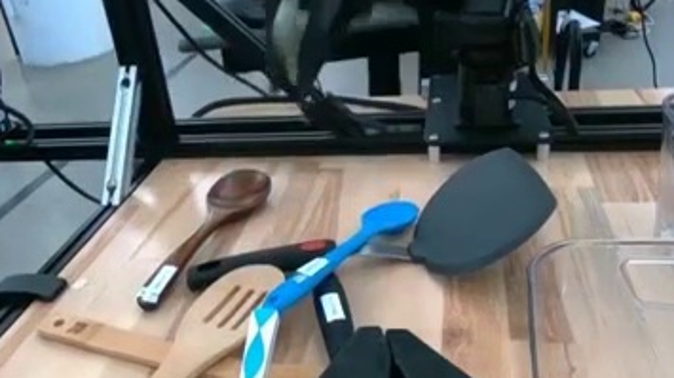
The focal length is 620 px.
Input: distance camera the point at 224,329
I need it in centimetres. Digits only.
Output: 40.7
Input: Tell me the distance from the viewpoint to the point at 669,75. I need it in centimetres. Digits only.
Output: 330.8
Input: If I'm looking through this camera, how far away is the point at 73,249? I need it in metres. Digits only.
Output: 0.546
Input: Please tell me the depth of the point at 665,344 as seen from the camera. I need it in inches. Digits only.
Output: 14.9
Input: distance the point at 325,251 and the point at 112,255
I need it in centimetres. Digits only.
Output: 19.7
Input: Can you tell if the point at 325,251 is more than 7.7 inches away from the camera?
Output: yes
